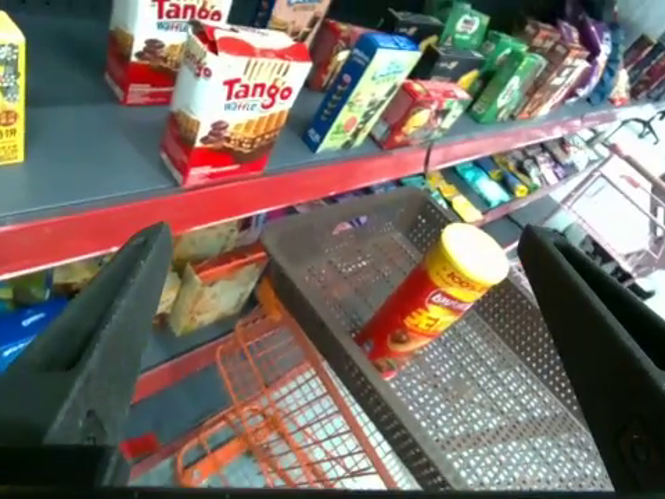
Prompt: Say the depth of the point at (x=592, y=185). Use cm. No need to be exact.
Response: Somewhere near 157 centimeters.

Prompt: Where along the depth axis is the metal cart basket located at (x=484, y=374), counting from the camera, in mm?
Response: The metal cart basket located at (x=484, y=374) sits about 628 millimeters away.

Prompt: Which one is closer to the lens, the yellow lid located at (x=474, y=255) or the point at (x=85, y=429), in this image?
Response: The nearer one is the point at (x=85, y=429).

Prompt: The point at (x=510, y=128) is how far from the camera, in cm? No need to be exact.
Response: Depth: 87 centimeters.

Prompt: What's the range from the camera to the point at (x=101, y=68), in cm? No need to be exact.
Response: About 46 centimeters from the camera.

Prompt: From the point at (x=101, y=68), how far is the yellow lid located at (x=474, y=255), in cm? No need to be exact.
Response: Straight line: 41 centimeters.

